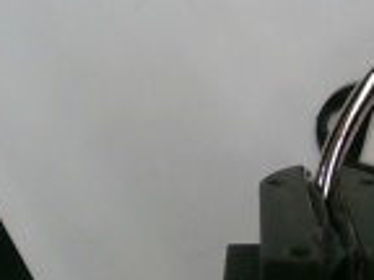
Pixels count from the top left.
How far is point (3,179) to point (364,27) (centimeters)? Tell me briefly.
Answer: Somewhere around 10.4 cm.
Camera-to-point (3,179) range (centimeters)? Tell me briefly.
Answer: That's 16.4 cm.
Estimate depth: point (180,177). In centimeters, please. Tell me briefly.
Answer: It's about 14.3 cm away.
